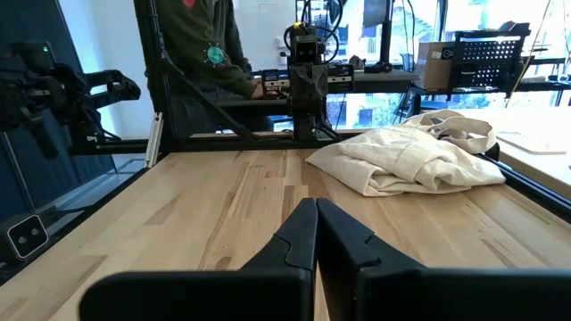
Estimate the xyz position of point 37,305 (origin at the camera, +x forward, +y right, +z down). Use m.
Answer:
(0.303, -0.266, 0.151)

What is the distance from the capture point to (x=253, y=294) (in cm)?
3.5

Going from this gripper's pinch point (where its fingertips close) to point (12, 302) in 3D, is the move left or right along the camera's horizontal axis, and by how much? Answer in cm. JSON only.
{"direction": "left", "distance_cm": 30.6}

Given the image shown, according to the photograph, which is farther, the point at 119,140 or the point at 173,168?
the point at 119,140

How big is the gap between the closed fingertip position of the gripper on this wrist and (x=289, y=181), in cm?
46.8

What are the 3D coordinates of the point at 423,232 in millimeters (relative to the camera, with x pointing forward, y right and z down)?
(399, 185, 97)

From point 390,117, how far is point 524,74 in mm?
1092

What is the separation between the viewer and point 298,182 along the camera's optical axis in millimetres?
570

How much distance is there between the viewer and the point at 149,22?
2.152 ft

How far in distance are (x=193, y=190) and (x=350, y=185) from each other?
0.295m

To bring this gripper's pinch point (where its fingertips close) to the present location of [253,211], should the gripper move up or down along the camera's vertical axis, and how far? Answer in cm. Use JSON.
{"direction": "down", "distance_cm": 6.1}

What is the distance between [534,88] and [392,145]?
7.825 ft

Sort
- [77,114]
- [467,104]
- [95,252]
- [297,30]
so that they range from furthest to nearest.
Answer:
[467,104] > [77,114] > [297,30] > [95,252]

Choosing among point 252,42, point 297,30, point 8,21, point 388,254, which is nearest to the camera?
point 388,254

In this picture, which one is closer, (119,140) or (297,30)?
(297,30)

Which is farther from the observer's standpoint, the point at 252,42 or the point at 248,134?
the point at 252,42

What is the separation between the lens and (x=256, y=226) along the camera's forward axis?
16.97 inches

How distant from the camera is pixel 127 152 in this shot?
792mm

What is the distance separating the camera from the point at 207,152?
0.764 meters

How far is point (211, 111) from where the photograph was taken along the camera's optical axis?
748 millimetres

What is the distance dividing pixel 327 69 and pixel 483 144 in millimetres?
374

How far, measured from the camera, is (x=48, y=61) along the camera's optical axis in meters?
0.657

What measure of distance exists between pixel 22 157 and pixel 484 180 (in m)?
2.923

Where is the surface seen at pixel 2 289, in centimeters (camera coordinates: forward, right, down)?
(32.8, -32.6, 14.5)

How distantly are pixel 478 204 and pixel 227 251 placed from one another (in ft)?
1.304

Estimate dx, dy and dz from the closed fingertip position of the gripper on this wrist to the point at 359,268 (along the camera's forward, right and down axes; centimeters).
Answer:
(-5.0, 0.4, 0.3)

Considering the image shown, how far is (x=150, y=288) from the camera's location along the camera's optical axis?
3.5cm
